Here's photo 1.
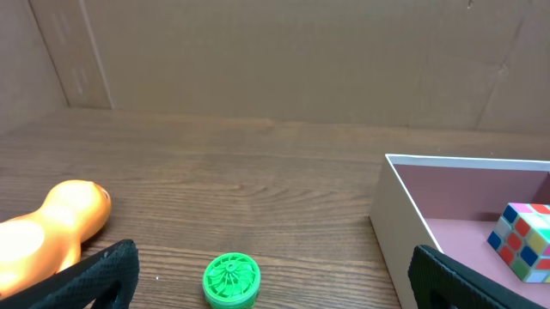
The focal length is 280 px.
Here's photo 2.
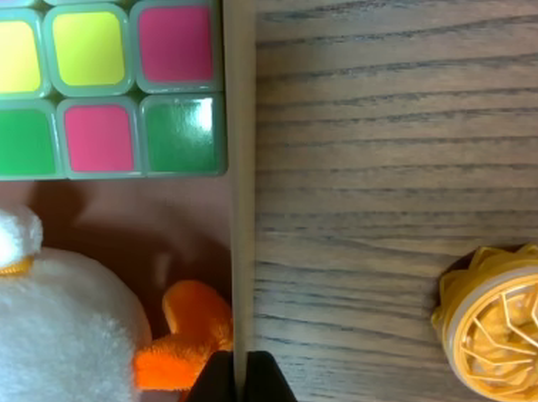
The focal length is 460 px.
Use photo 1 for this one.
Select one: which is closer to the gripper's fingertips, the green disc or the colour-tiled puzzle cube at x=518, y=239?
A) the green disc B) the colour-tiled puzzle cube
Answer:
A
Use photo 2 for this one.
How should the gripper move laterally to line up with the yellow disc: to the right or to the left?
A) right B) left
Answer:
A
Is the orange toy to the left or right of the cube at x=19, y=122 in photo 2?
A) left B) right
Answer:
B
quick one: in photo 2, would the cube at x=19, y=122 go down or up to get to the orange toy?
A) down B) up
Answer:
A
